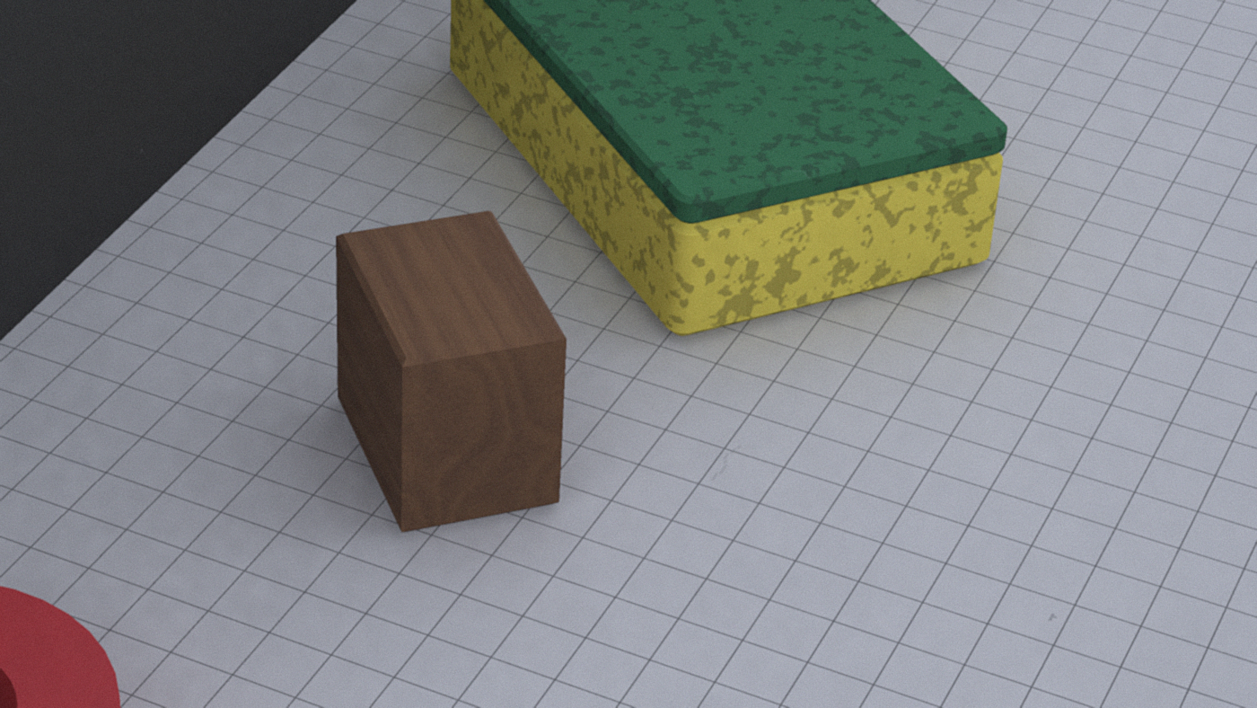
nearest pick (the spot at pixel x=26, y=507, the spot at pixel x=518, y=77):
the spot at pixel x=26, y=507
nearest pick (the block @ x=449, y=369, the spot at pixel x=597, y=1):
the block @ x=449, y=369
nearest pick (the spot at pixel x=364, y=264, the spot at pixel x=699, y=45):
the spot at pixel x=364, y=264
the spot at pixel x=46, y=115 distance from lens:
55 centimeters
